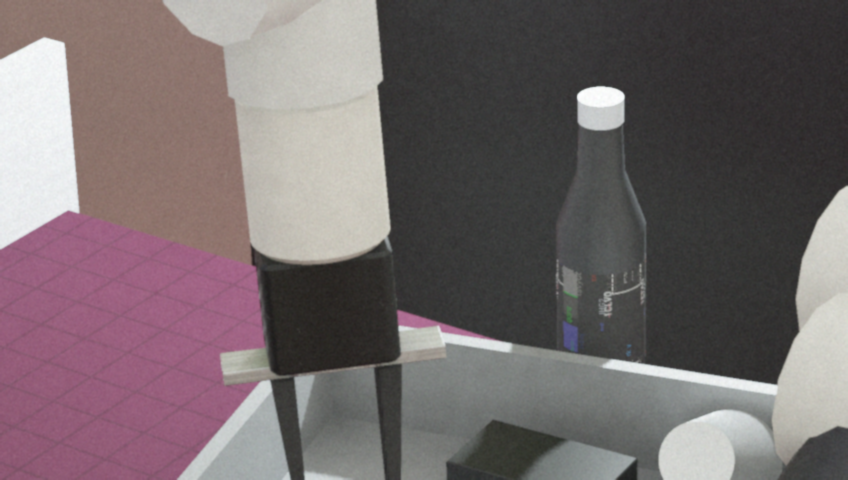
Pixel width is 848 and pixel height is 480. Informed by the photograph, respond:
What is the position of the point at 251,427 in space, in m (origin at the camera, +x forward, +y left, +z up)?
(1.963, 0.111, -0.120)

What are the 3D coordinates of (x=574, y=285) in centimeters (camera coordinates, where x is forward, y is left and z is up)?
(204.3, -10.0, -3.0)

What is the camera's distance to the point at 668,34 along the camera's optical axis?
7.581 ft

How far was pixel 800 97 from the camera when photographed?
7.426 ft

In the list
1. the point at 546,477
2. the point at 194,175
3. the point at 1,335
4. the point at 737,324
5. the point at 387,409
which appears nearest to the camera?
the point at 387,409

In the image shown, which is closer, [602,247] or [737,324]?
[602,247]

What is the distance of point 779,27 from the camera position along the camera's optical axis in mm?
2250

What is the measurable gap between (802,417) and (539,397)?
56.7cm

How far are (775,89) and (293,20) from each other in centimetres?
114.1

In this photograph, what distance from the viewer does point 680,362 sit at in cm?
243.0

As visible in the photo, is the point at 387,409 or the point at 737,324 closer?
the point at 387,409

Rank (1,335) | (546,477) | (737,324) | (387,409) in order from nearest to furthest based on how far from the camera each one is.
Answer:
(387,409) < (546,477) < (1,335) < (737,324)

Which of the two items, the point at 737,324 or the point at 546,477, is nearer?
the point at 546,477

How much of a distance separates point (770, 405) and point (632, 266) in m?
0.14

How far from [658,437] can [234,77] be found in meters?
0.86

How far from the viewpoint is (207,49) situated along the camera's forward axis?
4582 mm

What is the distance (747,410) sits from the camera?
6.484 feet

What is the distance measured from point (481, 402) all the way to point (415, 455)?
57 mm

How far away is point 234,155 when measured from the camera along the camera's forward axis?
4248mm

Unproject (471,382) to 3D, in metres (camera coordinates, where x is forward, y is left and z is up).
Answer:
(2.045, -0.032, -0.095)

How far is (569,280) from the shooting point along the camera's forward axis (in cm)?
204.4

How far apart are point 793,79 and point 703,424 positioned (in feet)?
1.50

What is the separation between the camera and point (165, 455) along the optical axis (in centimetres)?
206.4
